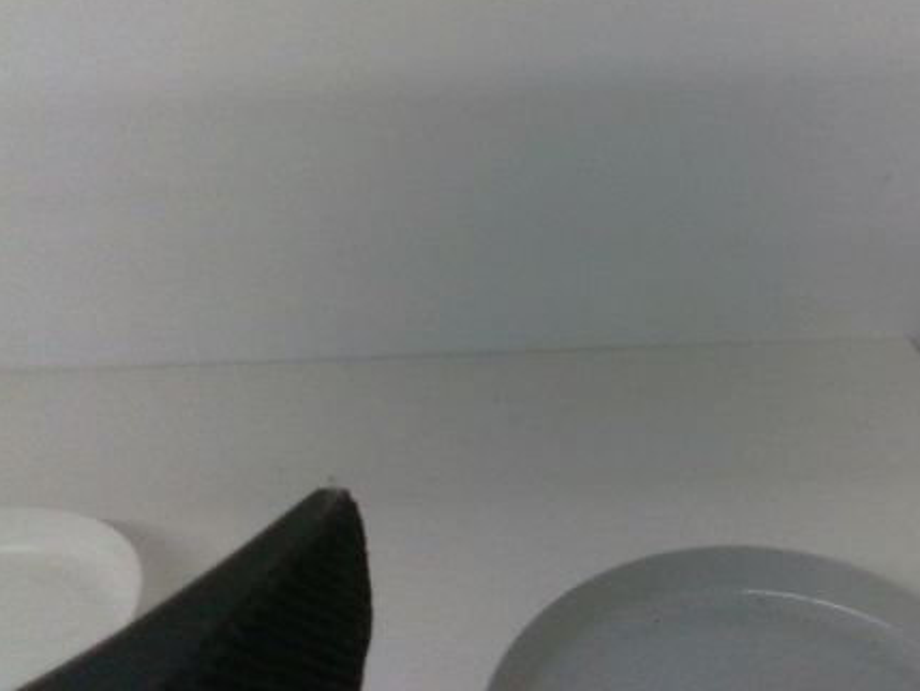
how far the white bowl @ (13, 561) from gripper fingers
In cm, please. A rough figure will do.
Distance is 44 centimeters.
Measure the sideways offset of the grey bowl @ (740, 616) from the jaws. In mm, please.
For the grey bowl @ (740, 616): 48 millimeters right.
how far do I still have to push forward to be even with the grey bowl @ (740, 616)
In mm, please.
230 millimeters or so.
